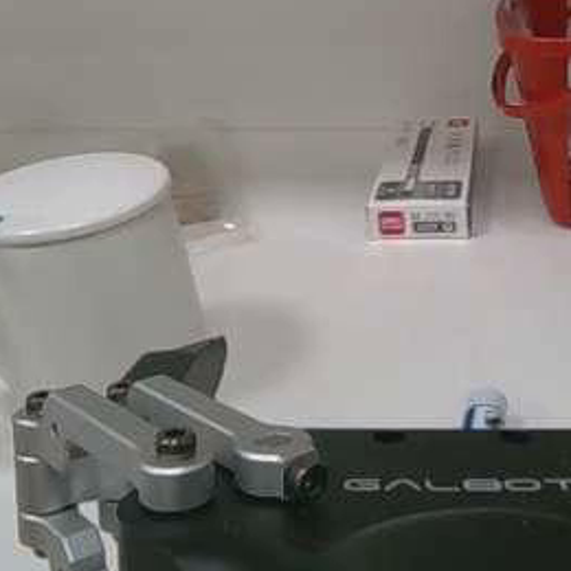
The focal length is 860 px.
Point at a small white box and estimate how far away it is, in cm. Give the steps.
Position in the image: (422, 194)
Edge pixels: (376, 177), (471, 177)
Size in pixels = 471 - 376 = 95 px
Physical size: about 5.7 cm
Distance = focal length * physical size / size in pixels = 860 * 5.7 / 95 = 51.6 cm
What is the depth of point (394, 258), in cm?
47.5
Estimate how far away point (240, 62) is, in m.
0.67
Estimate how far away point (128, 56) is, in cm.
68.8
